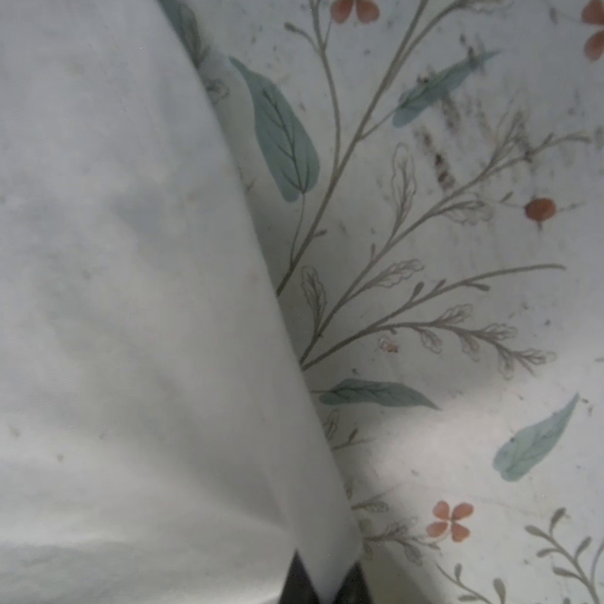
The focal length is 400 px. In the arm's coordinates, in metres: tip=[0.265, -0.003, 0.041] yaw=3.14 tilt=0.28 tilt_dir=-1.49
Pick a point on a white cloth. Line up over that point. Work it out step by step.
White cloth: at (32, 217)
Where the gripper would land: (327, 486)
Error right in the image ≈ -0.073 m
Error up in the image ≈ 0.076 m
Image right, in the arm's axes = (cos(yaw), sin(yaw)) = (cos(3.14), sin(3.14)) = (-1.000, 0.002)
Image up, in the arm's axes = (-sin(yaw), cos(yaw)) = (-0.002, -1.000)
Move = error right × image right + error up × image up = -0.073 × (-1.000, 0.002) + 0.076 × (-0.002, -1.000) = (0.073, -0.076) m
New position = tip + move = (0.265, -0.003) + (0.073, -0.076) = (0.338, -0.079) m
Distance to move = √(0.073² + (-0.076)²) = 0.105 m
Already lined up (within 0.02 m)? 0.105 ≥ 0.02, so no
